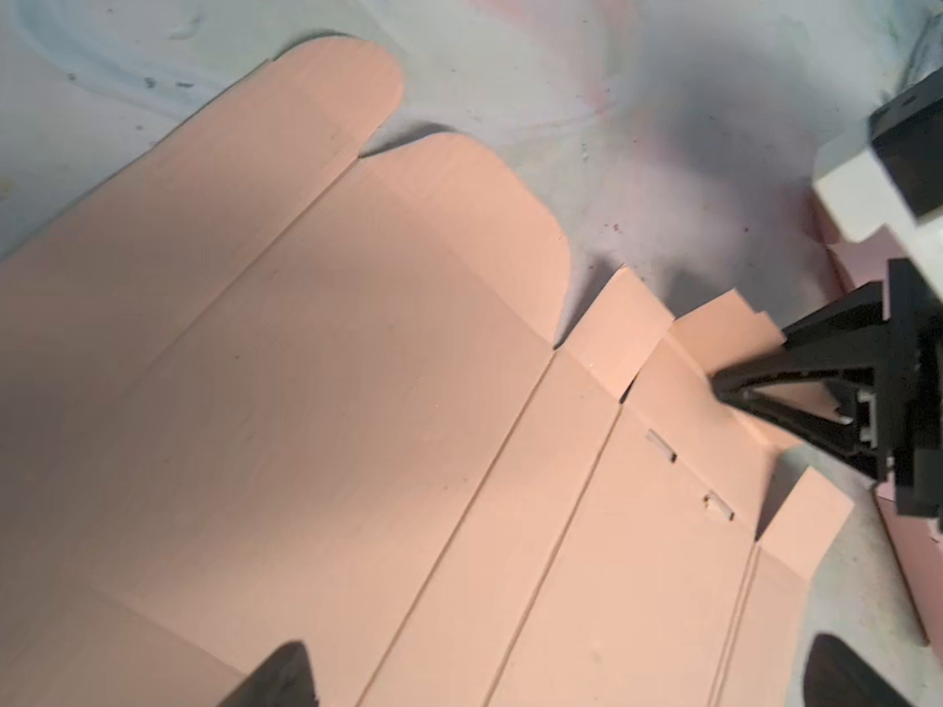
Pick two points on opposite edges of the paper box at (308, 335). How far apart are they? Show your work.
Real size ≈ 19.0 cm
Edge pixels: (308, 43), (308, 649)
Apparent size = 649 - 43 = 606 px
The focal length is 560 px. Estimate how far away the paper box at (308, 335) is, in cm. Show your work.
Depth = focal length · real size / apparent size = 560 · 19.0 / 606 = 17.6 cm
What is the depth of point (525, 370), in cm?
22.9
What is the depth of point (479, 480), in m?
0.209
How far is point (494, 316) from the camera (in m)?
0.226
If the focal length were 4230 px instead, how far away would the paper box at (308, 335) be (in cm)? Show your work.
Depth = focal length · real size / apparent size = 4230 · 19.0 / 606 = 132.6 cm
